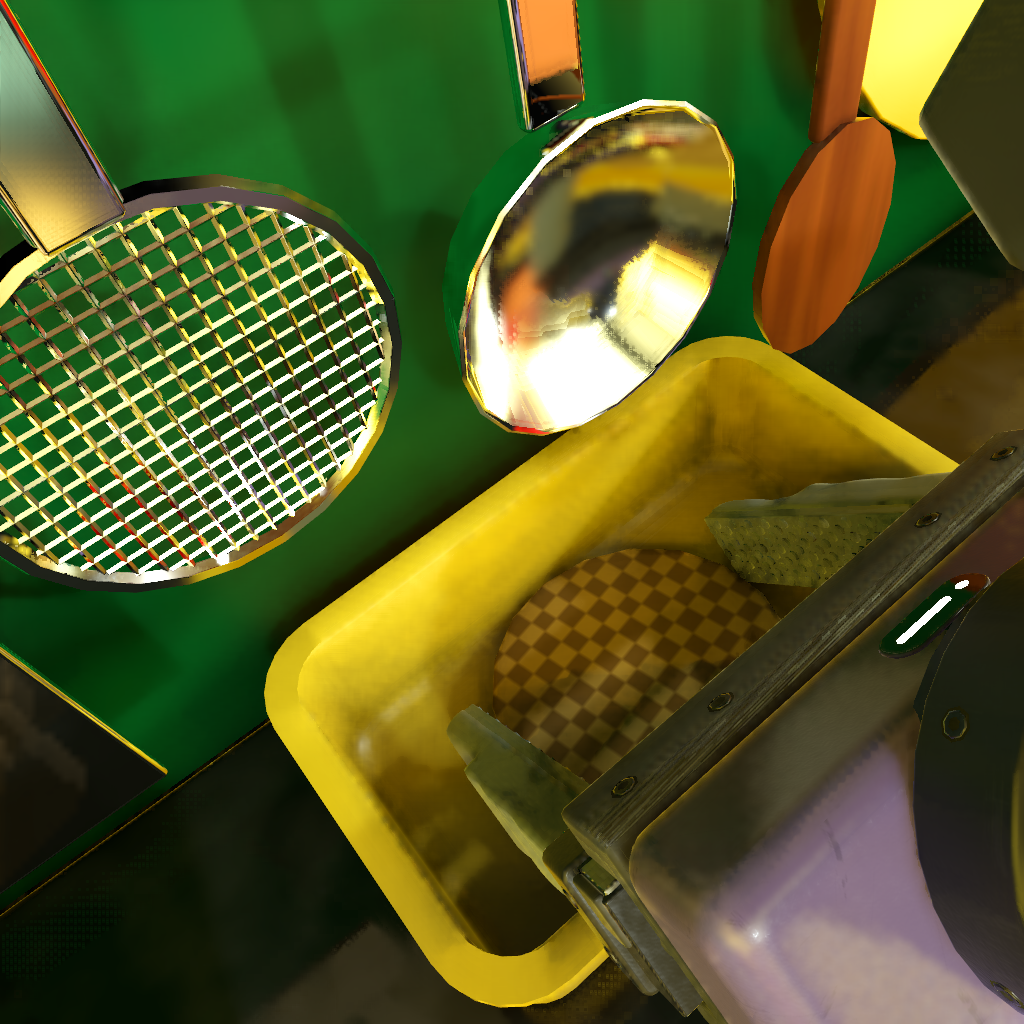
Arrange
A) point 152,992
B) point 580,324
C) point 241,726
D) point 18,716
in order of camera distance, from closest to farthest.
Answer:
1. point 18,716
2. point 580,324
3. point 152,992
4. point 241,726

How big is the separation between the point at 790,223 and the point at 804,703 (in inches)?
4.96

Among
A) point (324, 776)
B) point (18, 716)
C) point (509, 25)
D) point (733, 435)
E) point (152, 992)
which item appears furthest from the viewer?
point (733, 435)

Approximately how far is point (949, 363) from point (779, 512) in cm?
14.0

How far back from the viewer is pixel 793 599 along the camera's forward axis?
0.926 feet

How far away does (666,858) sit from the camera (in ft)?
0.378

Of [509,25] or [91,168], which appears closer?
[91,168]

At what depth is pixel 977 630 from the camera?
106 millimetres

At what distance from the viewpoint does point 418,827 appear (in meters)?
0.258

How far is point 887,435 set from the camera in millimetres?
251

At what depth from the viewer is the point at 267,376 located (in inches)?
5.83

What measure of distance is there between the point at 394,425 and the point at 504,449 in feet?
0.155

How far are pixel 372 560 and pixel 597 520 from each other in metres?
0.074

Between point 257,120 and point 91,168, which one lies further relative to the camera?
point 257,120

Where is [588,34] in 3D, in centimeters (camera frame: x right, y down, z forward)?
(1.7, -10.8, 20.3)

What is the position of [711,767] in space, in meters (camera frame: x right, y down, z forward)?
(0.029, 0.037, 0.131)

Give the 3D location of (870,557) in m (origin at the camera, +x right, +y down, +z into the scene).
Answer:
(0.063, 0.008, 0.157)

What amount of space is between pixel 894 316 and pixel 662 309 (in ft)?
0.638

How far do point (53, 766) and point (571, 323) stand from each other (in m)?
0.137

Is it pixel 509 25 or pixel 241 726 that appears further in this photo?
pixel 241 726

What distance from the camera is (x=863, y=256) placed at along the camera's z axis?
23.9 cm

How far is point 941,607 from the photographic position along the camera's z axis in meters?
0.127

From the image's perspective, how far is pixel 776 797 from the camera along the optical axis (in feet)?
0.368
